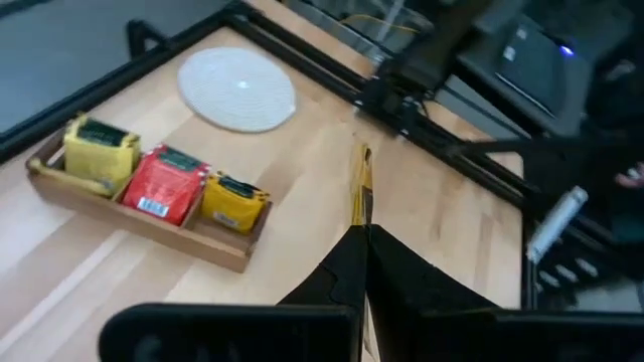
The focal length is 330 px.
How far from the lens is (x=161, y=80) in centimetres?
50.8

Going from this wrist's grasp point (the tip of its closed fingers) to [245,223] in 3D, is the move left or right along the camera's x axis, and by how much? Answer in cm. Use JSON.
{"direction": "left", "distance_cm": 10.8}

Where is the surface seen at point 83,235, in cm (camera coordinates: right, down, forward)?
(-26.7, 5.7, 35.6)

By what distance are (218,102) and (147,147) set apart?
0.136m

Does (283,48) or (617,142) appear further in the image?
(283,48)

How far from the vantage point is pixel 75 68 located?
141.2 centimetres

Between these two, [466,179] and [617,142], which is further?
[466,179]

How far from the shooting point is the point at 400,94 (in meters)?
0.617

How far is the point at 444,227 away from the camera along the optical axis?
1.851 ft

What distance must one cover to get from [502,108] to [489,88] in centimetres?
5.8

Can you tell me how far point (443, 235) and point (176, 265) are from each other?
1.354ft

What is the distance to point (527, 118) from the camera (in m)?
0.780

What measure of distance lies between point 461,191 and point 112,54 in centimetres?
167.5

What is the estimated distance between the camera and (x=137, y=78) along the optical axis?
49.0 centimetres

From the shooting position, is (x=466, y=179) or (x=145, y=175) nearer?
(x=145, y=175)

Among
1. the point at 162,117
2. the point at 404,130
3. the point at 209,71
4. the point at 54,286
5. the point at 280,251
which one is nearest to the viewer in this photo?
the point at 54,286

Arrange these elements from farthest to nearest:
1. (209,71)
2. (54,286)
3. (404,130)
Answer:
(404,130), (209,71), (54,286)

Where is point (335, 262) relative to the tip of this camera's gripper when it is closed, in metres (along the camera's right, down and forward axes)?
(-0.008, 0.000, -0.033)

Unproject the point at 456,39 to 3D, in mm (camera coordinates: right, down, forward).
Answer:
(217, -239, 537)

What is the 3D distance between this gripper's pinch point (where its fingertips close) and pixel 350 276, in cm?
3.9

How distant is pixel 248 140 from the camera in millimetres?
512

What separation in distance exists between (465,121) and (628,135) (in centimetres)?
30.7

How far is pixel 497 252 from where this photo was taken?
57.8 centimetres

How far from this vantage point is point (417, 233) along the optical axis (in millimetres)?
534

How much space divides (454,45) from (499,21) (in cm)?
39.7

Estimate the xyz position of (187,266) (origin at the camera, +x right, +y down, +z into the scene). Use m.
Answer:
(-0.161, 0.097, 0.380)

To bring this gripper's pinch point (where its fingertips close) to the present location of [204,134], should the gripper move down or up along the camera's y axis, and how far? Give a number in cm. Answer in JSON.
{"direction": "up", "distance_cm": 9.3}
